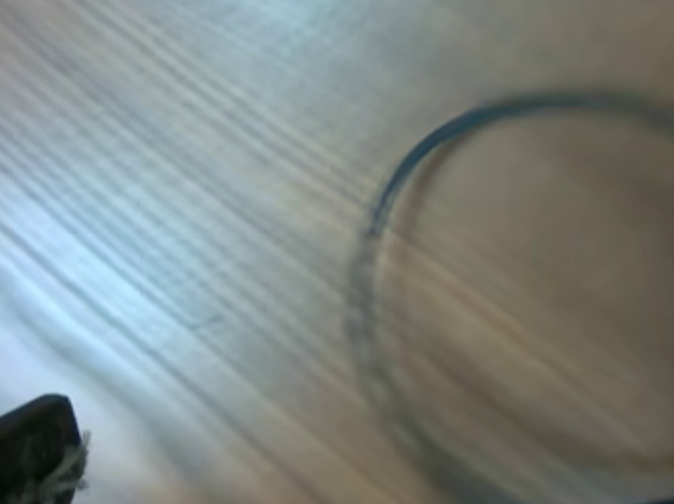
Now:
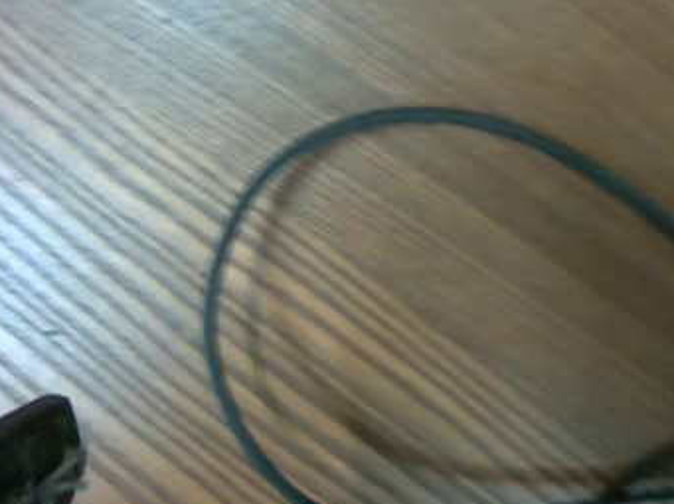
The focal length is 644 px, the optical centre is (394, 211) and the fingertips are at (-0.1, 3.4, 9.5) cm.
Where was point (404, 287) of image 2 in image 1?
[549, 268]
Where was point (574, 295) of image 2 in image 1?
out of view
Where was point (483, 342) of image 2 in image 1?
[633, 323]
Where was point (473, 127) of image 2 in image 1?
[611, 111]
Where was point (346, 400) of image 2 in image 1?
[497, 385]
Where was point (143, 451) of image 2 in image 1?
[299, 433]
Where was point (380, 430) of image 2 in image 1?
[531, 415]
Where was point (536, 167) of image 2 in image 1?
out of view
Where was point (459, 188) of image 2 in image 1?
[600, 169]
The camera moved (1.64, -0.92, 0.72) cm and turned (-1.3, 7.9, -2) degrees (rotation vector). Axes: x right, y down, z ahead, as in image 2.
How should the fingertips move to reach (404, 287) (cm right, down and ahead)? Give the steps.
Same point in image 1: (549, 268)
Lens distortion: small
With the camera's turn undone = (549, 268) rotated by (1.3, -7.9, 2) degrees = (456, 256)
Parallax in x = 456 - 404 = 52 px
Pixels from centre = 456 - 394 = 62 px
Depth = (focal length * move right - pixels from centre * move ahead) / parallax = (644 * 1.64 - 62 * 0.72) / 52 = (1056.16 - 44.64) / 52 = 1011.52 / 52 = 19.5 cm
Right of the camera = (x - centre x) * depth / focal length = (404 - 394) * 19.5 / 644 = 0.3 cm
Down from the camera = (y - centre y) * depth / focal length = (287 - 211) * 19.5 / 644 = 2.3 cm
Offset = (right, down, depth) - fingertips = (0.3, 2.3, 19.5) - (-0.1, 3.4, 9.5) = (0.4, -1.1, 10.0) cm
Between the fingers? no
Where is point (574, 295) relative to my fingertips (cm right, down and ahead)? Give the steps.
Same point in image 1: out of view, so can't triangulate
Estimated depth: about 20.1 cm
Right of the camera = (x - centre x) * depth / focal length = (574 - 394) * 20.1 / 644 = 5.6 cm
Down from the camera = (y - centre y) * depth / focal length = (295 - 211) * 20.1 / 644 = 2.6 cm
Offset = (right, down, depth) - fingertips = (5.6, 2.6, 20.1) - (-0.1, 3.4, 9.5) = (5.7, -0.8, 10.6) cm
Between the fingers? no
